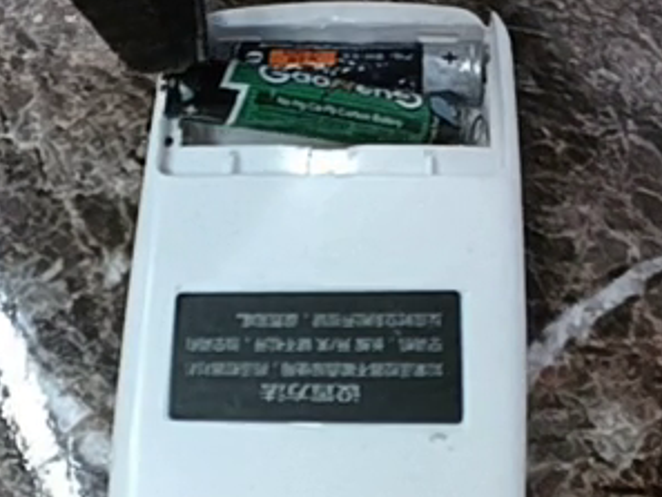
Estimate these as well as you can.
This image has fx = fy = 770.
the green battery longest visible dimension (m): 0.044
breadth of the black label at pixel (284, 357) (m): 0.016
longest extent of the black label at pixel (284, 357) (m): 0.036
